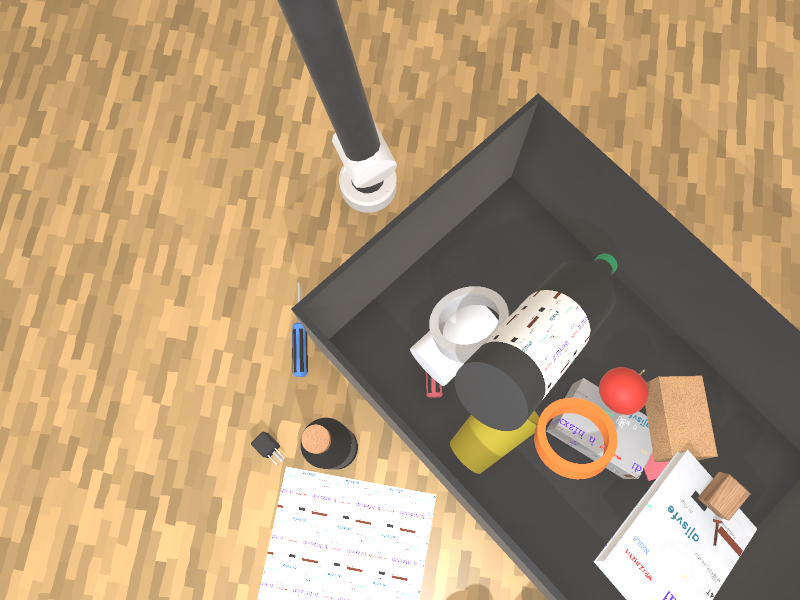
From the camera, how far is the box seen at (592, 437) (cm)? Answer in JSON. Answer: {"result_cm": 88.7}
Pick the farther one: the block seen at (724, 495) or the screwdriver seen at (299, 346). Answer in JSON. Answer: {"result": "screwdriver"}
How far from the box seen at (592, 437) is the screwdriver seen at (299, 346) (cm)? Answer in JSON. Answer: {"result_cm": 41.5}
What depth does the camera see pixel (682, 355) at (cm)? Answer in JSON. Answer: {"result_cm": 97.9}
